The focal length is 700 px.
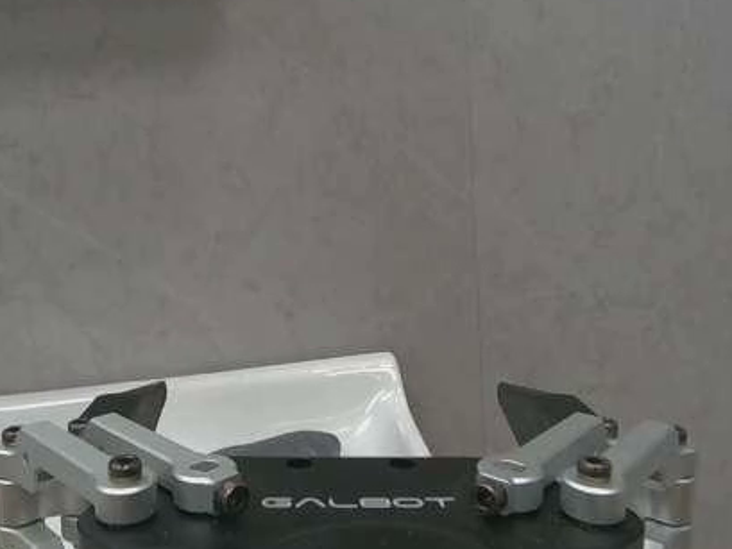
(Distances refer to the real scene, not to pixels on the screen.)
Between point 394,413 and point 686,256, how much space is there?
0.296 metres

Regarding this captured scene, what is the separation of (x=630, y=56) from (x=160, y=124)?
380mm

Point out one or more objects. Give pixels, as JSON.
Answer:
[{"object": "towel", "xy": [271, 447]}]

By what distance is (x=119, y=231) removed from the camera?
20.85 inches

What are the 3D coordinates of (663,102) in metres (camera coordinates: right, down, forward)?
(0.243, -0.142, 0.590)

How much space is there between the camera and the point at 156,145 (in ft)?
1.704

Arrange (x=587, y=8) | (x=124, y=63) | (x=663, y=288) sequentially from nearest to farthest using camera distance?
(x=124, y=63) < (x=587, y=8) < (x=663, y=288)

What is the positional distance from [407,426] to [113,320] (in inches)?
9.59

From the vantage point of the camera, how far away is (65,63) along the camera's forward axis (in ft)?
1.612

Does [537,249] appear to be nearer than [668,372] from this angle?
Yes

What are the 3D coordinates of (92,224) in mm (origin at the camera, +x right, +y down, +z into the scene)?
(-213, -39, 524)

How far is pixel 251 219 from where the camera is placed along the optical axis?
1.798 feet

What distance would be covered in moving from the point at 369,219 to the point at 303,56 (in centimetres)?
13.9

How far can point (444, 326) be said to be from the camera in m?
0.603

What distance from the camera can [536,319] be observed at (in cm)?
61.8

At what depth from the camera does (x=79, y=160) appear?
510mm

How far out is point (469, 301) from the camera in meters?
0.602

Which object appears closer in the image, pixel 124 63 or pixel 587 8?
pixel 124 63
